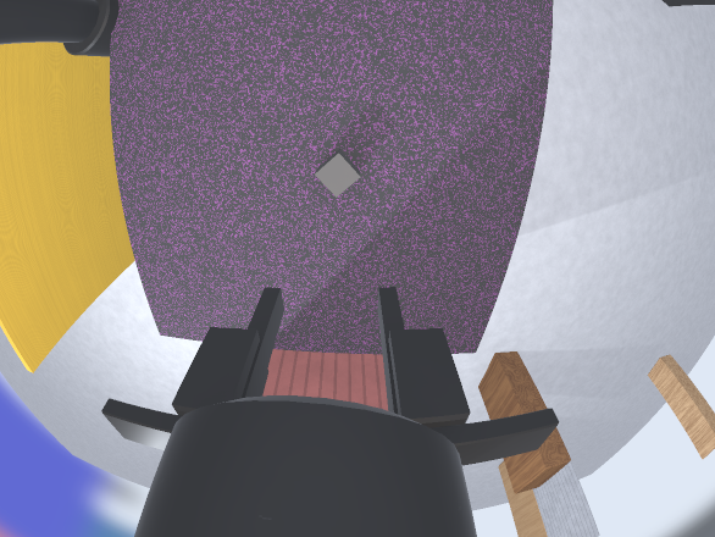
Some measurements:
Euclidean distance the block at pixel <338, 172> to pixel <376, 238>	10 cm
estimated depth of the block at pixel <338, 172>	27 cm
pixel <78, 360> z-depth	150 cm
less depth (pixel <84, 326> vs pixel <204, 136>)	pixel <204, 136>
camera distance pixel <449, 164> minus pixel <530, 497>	-142 cm
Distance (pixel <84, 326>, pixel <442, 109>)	212 cm
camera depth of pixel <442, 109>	27 cm
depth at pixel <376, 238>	34 cm
